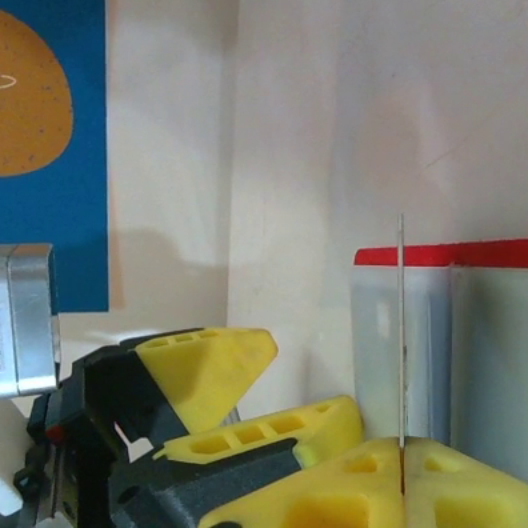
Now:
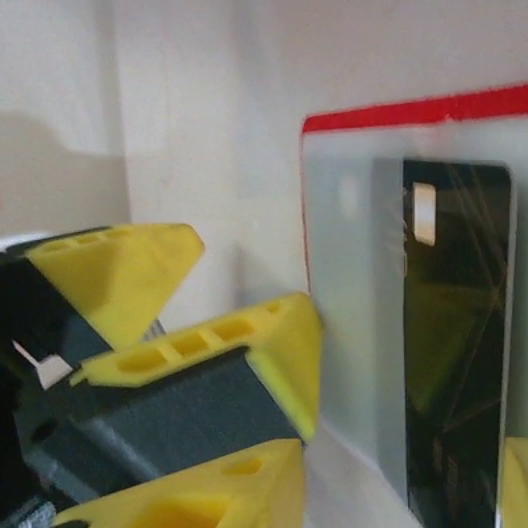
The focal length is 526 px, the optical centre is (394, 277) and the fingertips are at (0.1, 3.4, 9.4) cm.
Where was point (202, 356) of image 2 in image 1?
[257, 444]
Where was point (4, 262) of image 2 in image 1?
[118, 353]
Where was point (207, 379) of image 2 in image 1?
[259, 464]
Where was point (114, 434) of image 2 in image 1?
[179, 502]
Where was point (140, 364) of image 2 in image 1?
[208, 447]
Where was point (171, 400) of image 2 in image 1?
[227, 479]
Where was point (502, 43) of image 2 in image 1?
[490, 208]
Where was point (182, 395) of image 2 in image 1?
[237, 475]
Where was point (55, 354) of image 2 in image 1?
[144, 436]
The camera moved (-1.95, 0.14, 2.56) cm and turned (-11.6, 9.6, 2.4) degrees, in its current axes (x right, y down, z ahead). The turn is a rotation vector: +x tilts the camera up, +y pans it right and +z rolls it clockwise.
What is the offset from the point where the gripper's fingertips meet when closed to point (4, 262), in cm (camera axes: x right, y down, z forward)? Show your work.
Same point in image 1: (118, 353)
Lens distortion: small
Corrected for the turn = (118, 353) rotated by (11.6, -9.6, -2.4) degrees = (-1, 263)
Parallax in x = -1 - 4 = -5 px, too small to triangulate
Depth by eye ≈ 19.2 cm
Right of the camera ≈ -14.4 cm
Down from the camera ≈ -0.6 cm
From the fingertips = (right, down, depth) - fingertips = (-14.4, -0.6, 19.2) - (0.1, 3.4, 9.4) = (-14.5, -4.0, 9.8) cm
Between the fingers? no
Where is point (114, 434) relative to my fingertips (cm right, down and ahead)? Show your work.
Same point in image 1: (179, 502)
Lens distortion: small
Corrected for the turn = (179, 502) rotated by (11.6, -9.6, -2.4) degrees = (94, 408)
Parallax in y = 408 - 434 = -26 px
Pixels from centre = 408 - 277 = 131 px
Depth = (focal length × move down - pixels from centre × move ahead) / parallax = (526 × 0.14 - 131 × 2.56) / (-26) = (73.64 - 335.36) / (-26) = -261.72 / (-26) = 10.1 cm
Right of the camera = (x - centre x) × depth / focal length = (114 - 394) × 10.1 / 526 = -5.4 cm
Down from the camera = (y - centre y) × depth / focal length = (434 - 277) × 10.1 / 526 = 3.0 cm
From the fingertips = (right, down, depth) - fingertips = (-5.4, 3.0, 10.1) - (0.1, 3.4, 9.4) = (-5.5, -0.4, 0.7) cm
Between the fingers? no
